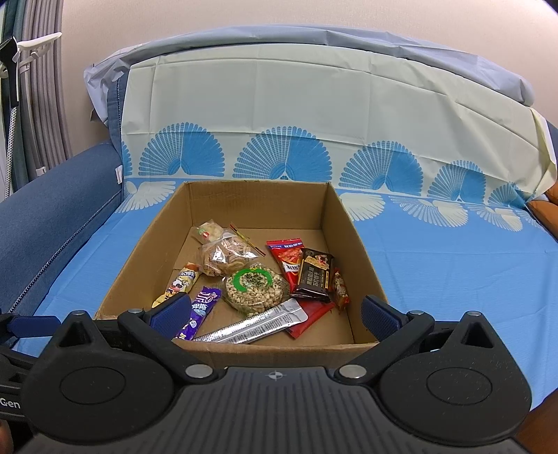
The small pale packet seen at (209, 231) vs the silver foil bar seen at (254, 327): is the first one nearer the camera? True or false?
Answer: false
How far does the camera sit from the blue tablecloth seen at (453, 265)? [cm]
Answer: about 46.9 cm
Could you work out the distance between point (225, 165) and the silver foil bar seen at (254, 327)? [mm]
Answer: about 527 mm
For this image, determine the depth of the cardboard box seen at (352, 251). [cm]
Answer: about 34.0 cm
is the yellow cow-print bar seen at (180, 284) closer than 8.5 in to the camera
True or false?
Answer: false
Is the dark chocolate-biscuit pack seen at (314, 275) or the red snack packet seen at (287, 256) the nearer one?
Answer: the dark chocolate-biscuit pack
